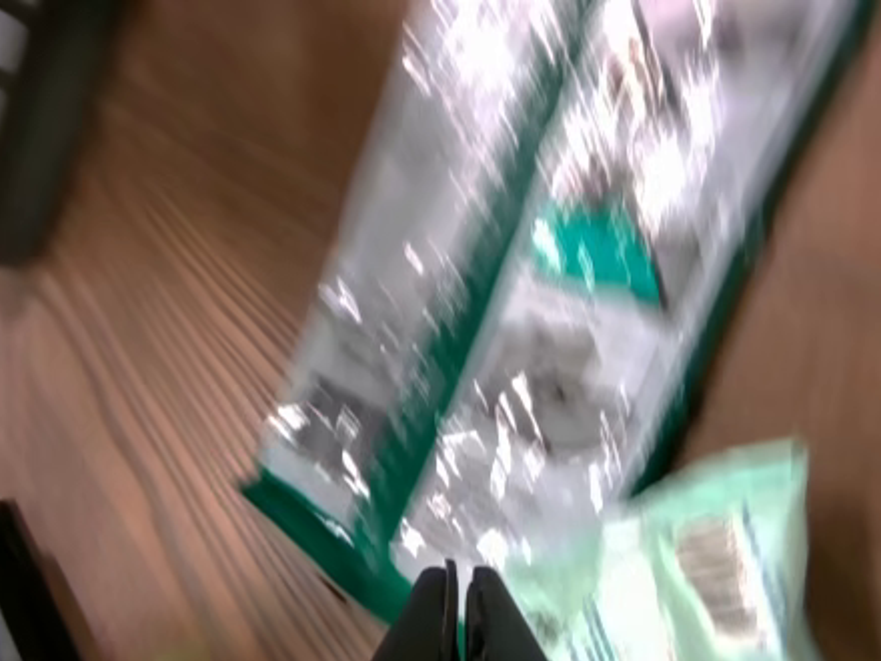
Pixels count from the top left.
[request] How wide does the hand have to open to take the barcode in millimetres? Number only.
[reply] 15
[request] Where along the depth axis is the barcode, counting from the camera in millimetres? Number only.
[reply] 156
